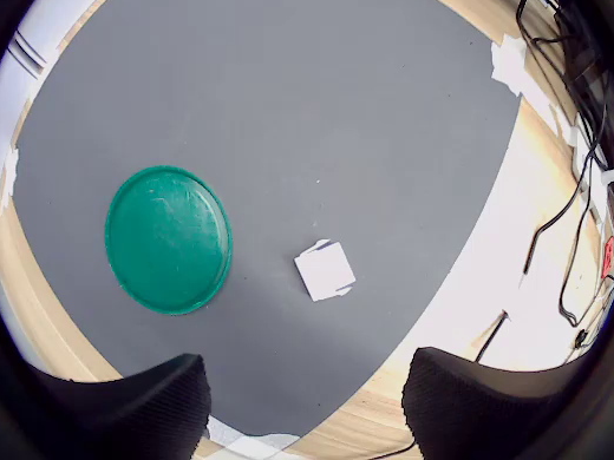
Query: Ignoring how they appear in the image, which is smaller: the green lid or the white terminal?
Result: the white terminal
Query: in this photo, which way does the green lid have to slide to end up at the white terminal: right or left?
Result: right
